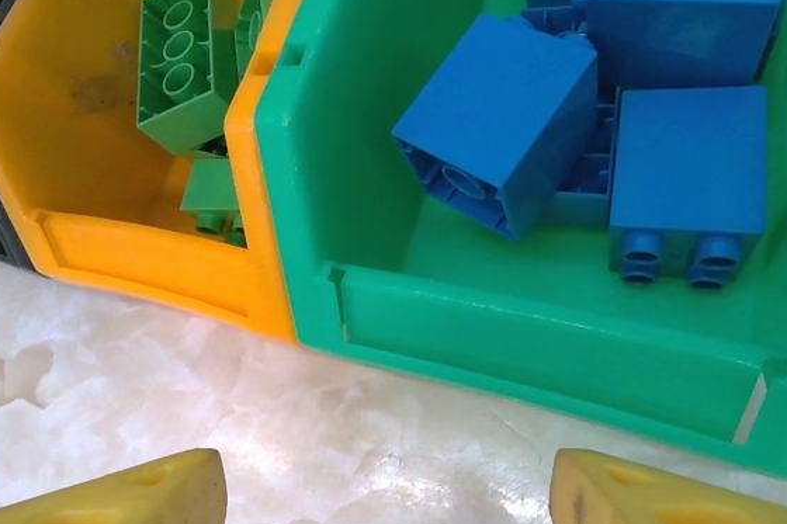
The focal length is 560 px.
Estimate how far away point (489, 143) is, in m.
0.121
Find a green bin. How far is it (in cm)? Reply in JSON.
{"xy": [399, 207], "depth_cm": 17.0}
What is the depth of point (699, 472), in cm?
13.6
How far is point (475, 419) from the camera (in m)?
0.160
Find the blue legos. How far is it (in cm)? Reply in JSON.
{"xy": [505, 117], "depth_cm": 12.2}
